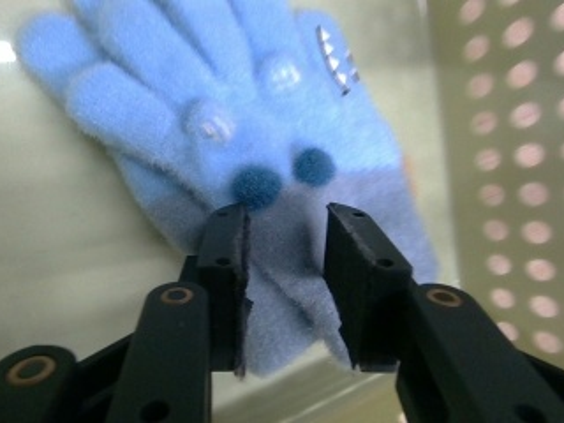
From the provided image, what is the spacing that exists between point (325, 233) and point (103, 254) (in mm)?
69

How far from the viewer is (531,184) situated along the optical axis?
15.2 centimetres

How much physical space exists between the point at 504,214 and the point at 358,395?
0.10 metres

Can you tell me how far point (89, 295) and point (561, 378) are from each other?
0.12 meters

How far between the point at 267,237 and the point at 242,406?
7.9 cm

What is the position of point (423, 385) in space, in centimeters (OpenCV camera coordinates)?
(2.4, 3.0, 6.8)

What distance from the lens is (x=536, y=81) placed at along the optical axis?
14.4cm

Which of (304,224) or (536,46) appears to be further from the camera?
(536,46)

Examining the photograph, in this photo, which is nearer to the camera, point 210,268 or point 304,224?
point 210,268

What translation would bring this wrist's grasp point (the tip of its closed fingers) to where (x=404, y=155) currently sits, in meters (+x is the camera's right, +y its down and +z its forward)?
(0.052, -0.032, 0.058)

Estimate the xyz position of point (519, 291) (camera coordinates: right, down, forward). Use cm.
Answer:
(9.7, 3.3, 16.4)

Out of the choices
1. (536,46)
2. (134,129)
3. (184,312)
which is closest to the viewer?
(184,312)

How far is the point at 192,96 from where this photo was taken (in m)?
0.09

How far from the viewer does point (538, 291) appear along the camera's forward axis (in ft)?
0.52

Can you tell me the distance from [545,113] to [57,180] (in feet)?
0.55

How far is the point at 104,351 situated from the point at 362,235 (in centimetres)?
5.5

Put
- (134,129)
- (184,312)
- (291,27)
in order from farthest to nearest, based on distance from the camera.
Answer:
(291,27)
(134,129)
(184,312)

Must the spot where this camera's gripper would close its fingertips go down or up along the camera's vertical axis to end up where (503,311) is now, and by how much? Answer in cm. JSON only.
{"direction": "down", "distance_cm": 3.6}

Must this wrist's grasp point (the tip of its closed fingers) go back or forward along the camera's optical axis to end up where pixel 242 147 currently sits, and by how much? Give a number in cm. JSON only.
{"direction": "back", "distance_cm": 2.0}

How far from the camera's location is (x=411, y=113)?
0.17m

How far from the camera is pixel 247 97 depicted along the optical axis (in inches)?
3.80

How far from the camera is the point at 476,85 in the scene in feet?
0.53

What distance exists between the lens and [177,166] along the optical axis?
0.09 metres

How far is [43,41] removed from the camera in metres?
0.09

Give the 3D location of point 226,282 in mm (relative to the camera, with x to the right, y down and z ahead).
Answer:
(-11, 14, 72)

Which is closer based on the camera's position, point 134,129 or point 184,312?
point 184,312

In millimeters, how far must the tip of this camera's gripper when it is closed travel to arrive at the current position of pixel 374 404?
89
